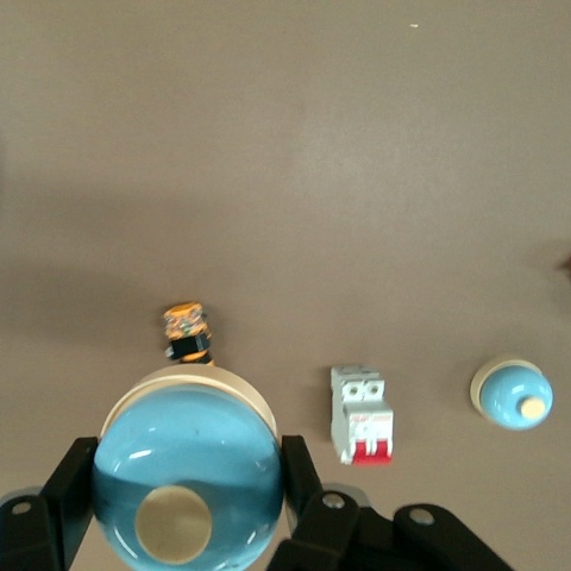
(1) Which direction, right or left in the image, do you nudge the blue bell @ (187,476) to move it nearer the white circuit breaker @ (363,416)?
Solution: Right.
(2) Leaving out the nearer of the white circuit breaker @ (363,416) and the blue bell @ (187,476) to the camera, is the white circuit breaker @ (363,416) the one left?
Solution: Yes.
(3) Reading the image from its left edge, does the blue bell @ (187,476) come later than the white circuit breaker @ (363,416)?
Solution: No.
